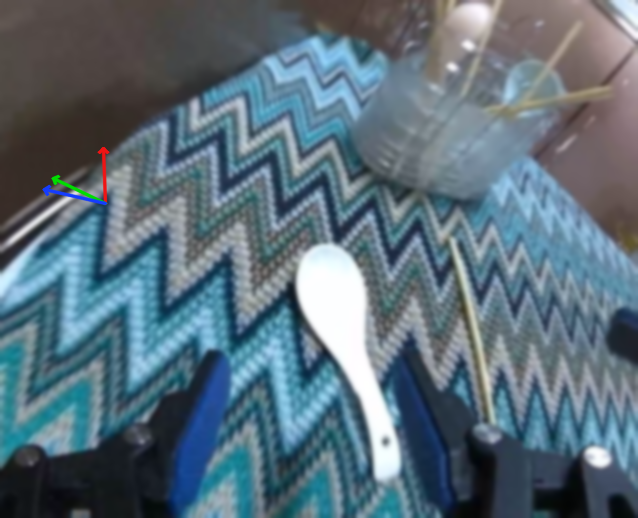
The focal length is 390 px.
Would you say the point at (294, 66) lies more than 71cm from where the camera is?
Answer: no
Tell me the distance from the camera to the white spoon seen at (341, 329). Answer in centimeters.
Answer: It's about 21.4cm away.
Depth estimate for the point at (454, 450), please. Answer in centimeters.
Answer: About 7.6cm from the camera.
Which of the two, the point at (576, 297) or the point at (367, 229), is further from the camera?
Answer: The farther one is the point at (576, 297).
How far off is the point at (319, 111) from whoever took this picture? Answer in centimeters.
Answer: It's about 32.7cm away.
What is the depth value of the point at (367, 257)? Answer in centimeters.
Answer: The camera is 26.0cm from the point at (367, 257).
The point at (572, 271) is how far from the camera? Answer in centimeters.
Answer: 36.7cm.
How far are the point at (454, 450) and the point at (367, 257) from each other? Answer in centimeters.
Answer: The distance is about 18.9cm.
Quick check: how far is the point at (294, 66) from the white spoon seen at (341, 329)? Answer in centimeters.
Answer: roughly 26.6cm
